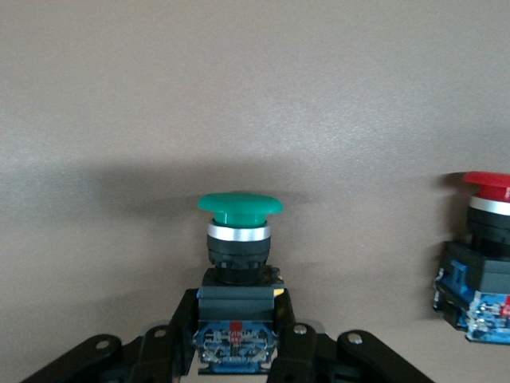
Centring the red-capped button at pixel [495, 183] horizontally in the photo means moving it to the left.
Which way the green-capped button at pixel [240, 211] moves to reach the red-capped button at pixel [495, 183], left or right in the image: right.
